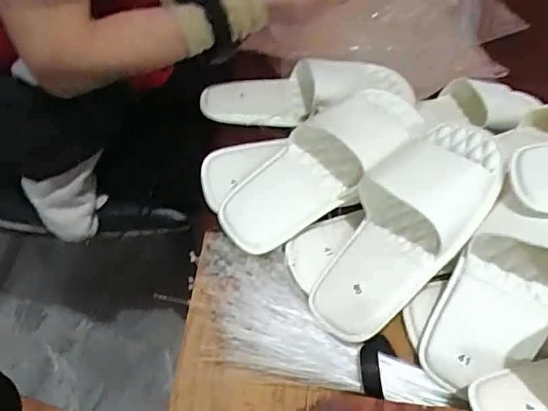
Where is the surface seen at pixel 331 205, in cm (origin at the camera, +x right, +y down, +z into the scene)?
(5.9, 0.0, 50.1)

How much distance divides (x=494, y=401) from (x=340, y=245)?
18.7 centimetres

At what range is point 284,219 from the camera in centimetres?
49.7

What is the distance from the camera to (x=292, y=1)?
622 millimetres

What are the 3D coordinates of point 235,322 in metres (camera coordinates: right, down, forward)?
(-0.033, 0.101, 0.423)

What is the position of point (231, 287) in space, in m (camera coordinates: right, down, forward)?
(-0.040, 0.077, 0.456)

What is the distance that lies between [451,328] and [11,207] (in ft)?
2.129

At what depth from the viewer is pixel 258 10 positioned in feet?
1.806

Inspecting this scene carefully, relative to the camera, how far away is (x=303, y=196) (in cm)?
50.7

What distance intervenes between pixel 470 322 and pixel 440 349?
33 millimetres

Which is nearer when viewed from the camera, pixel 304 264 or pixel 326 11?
pixel 304 264

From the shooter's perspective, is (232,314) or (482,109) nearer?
(232,314)

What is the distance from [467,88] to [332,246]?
31.0 cm

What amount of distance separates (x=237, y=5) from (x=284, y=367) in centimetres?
41.9

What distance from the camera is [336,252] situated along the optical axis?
0.475 metres

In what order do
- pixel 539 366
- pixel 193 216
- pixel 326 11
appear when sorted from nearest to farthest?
pixel 539 366
pixel 326 11
pixel 193 216

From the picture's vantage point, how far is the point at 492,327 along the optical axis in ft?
1.313

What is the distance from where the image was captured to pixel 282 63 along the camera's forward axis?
2.344ft

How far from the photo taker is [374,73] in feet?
2.153

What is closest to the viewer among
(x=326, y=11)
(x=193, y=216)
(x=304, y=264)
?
(x=304, y=264)

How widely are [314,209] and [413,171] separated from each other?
10.4cm

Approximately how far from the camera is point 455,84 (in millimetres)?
643

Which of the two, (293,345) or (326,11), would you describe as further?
(326,11)
